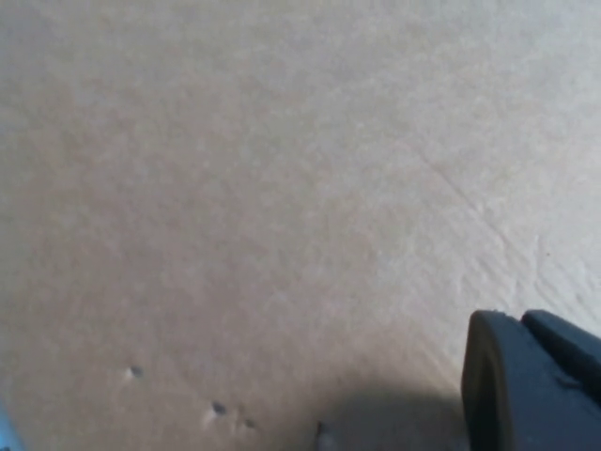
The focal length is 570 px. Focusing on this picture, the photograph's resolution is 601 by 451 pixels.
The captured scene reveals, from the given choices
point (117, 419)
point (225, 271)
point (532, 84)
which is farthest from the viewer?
point (532, 84)

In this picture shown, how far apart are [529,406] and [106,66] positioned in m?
0.121

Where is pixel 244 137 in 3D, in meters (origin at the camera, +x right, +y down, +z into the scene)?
(-0.014, -0.023, 0.141)

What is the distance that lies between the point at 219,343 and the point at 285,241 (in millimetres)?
28

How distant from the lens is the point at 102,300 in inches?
4.37

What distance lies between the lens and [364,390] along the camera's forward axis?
114 mm

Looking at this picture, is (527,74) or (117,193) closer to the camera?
(117,193)

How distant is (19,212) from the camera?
0.383 ft

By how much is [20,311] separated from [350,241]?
7.0 centimetres

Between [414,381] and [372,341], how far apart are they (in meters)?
0.012

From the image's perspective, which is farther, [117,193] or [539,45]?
[539,45]

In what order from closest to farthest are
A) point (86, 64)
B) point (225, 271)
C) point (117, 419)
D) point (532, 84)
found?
1. point (117, 419)
2. point (225, 271)
3. point (86, 64)
4. point (532, 84)

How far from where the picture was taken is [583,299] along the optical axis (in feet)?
0.464

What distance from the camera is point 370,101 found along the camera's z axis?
0.160 meters

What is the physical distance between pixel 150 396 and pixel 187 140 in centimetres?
6.1

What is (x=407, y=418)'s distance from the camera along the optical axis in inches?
4.45

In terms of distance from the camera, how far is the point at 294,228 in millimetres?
131

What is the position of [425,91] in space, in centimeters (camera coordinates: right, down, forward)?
(3.6, -4.1, 16.8)

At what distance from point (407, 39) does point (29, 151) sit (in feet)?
0.378

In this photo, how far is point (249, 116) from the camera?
0.146 metres

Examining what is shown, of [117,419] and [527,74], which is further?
[527,74]

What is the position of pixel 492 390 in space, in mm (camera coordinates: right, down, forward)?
(32, 27, 97)

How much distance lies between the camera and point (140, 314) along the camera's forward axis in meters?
0.111
